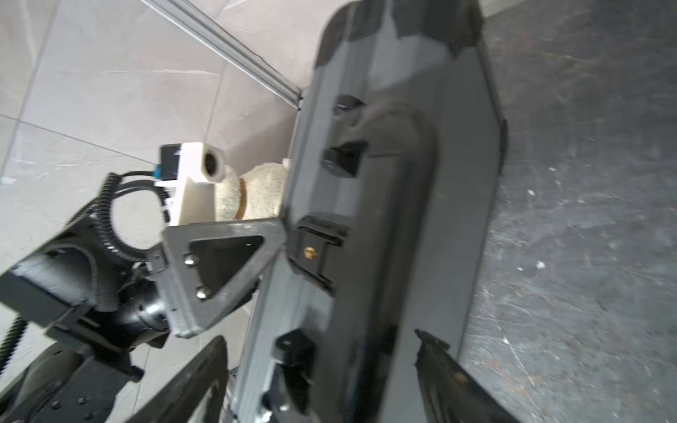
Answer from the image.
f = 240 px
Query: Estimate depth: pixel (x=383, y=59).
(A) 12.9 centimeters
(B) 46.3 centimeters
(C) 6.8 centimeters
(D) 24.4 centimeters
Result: A
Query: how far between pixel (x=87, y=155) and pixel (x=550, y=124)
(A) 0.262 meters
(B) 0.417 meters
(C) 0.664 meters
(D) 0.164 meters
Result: C
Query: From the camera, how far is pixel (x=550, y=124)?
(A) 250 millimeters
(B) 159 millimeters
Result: A
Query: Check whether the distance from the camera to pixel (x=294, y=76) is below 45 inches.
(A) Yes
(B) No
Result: A
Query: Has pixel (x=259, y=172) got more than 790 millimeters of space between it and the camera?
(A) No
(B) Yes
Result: A
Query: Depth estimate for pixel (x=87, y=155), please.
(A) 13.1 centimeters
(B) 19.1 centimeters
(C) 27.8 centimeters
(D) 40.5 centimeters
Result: D
